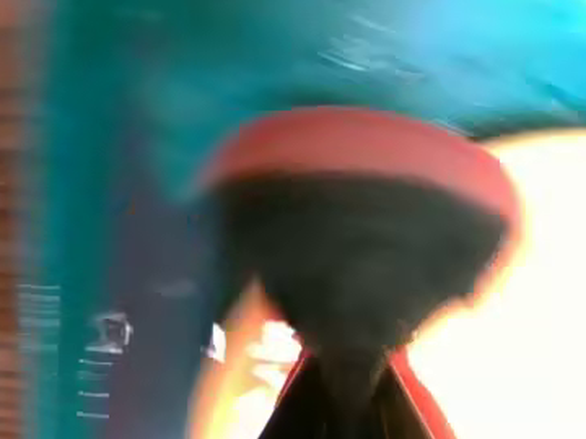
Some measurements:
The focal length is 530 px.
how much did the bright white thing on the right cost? I can't tell its price from a photo.
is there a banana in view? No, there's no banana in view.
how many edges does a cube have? 12 edges
How far from the camera would you say the point at (x=341, y=213) is? Tell me briefly. The depth of the point at (x=341, y=213) is 12.9 centimeters.
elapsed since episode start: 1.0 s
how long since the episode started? It's been 1.0 s since the episode started.
What's the distance from my viewpoint to the spot at (x=368, y=212)? Answer in a sentence. Along the camera's viewing axis, the spot at (x=368, y=212) is 12.9 centimeters out.
If you stretched a string from the point at (x=402, y=234) straight to the spot at (x=368, y=212), how long would it be? Answer in a sentence. The segment joining the point at (x=402, y=234) and the spot at (x=368, y=212) has a length of 1.1 centimeters.
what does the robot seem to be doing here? Possibly reaching toward or handling an object
